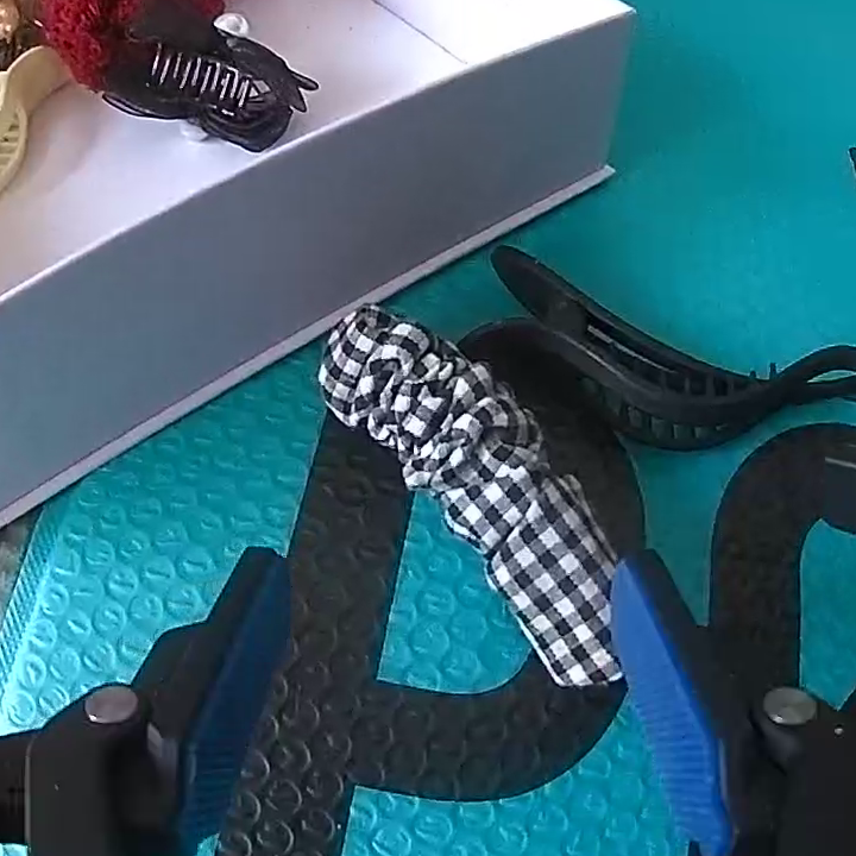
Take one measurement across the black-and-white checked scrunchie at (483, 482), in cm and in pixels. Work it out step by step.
Actual size ≈ 2.6 cm
Edges: (448, 527), (544, 446)
Size in the image = √((544 − 448)² + (527 − 446)²) = 126 px
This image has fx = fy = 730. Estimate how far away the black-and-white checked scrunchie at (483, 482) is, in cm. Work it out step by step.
Depth = focal length × actual size ÷ size in the image = 730 × 2.6 ÷ 126 = 15.1 cm
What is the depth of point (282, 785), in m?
0.129
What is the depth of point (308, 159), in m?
0.143
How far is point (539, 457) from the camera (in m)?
0.151
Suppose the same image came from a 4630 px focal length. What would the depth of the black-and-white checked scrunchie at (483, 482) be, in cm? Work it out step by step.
Depth = focal length × actual size ÷ size in the image = 4630 × 2.6 ÷ 126 = 95.5 cm
